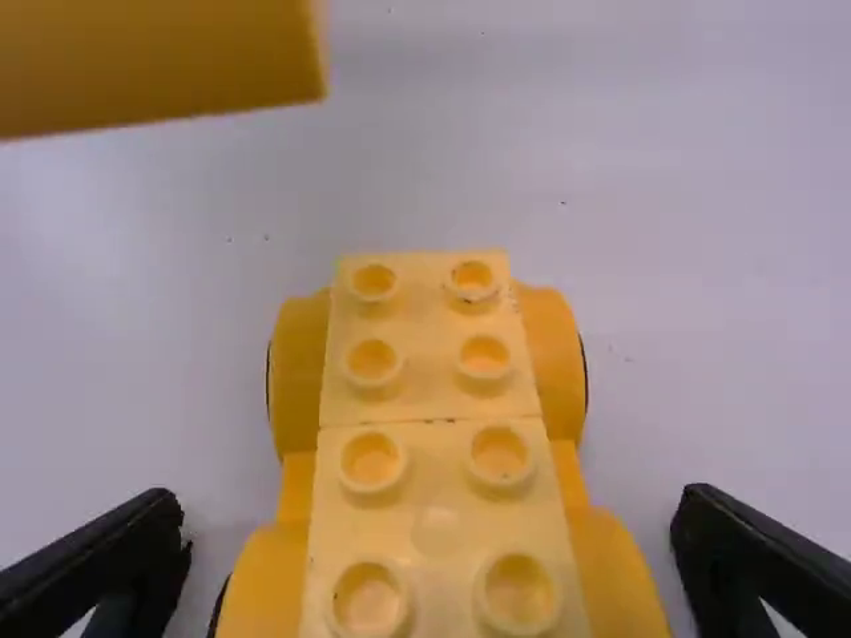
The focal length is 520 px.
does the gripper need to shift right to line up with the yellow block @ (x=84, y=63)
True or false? false
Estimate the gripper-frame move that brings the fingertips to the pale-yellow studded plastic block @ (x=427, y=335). 0.001 metres left / 0.035 metres up / 0.004 metres forward
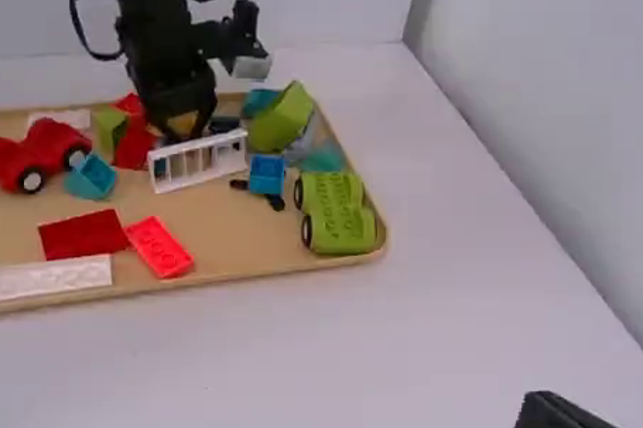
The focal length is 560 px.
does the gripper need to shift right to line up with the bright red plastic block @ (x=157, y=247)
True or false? false
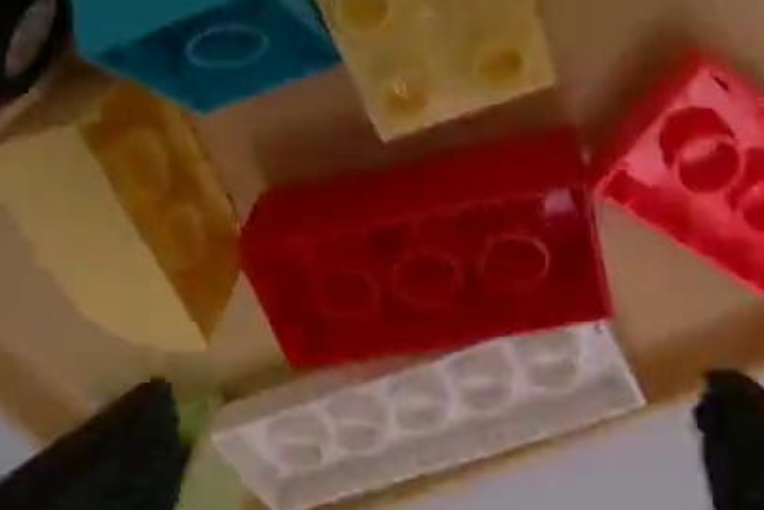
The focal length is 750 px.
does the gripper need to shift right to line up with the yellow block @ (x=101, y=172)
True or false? false
